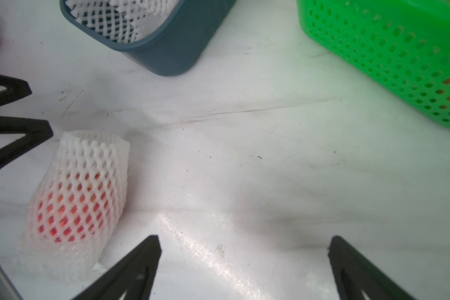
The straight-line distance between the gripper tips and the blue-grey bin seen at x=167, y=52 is 18.0 centimetres.
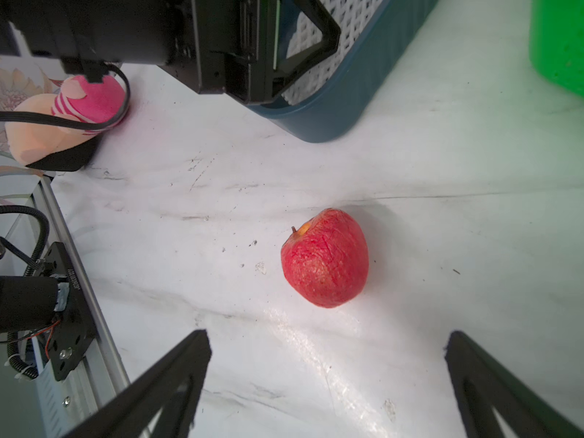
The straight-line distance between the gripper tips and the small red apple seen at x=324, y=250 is 5.7 centimetres.
